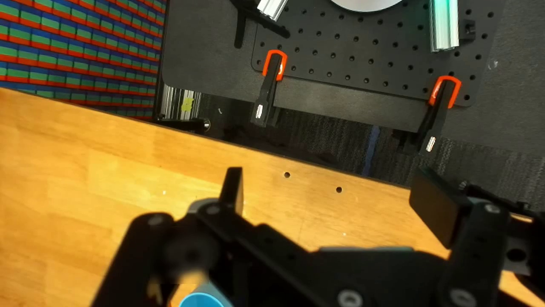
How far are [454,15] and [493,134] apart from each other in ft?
0.528

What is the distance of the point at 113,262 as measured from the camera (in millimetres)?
87

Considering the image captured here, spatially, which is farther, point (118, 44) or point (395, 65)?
point (118, 44)

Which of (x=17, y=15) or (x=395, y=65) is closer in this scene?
(x=395, y=65)

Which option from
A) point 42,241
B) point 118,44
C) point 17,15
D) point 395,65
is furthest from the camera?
point 118,44

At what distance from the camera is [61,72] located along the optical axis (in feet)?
2.983

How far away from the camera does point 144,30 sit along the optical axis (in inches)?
47.41

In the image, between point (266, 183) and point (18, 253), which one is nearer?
point (266, 183)

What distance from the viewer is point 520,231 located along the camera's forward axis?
4.42 inches

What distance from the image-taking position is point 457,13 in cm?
38.7

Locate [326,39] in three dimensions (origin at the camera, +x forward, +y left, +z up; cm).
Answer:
(44.7, -7.6, 16.6)

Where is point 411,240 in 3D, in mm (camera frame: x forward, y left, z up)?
(447, -196, -123)

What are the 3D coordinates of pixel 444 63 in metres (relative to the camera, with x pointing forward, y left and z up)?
(0.413, -0.225, 0.120)

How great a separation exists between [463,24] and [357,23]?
5.17 inches

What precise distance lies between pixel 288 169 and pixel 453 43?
10.72 inches

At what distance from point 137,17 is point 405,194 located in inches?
44.66

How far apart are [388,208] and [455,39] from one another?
0.236 metres

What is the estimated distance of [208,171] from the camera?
0.509 m

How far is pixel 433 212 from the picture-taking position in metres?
0.141

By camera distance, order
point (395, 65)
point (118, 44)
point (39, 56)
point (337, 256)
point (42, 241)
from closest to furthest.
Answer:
1. point (337, 256)
2. point (395, 65)
3. point (42, 241)
4. point (39, 56)
5. point (118, 44)

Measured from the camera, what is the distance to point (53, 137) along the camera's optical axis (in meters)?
0.572

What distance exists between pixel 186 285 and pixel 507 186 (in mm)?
1286

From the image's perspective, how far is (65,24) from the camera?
0.881 metres
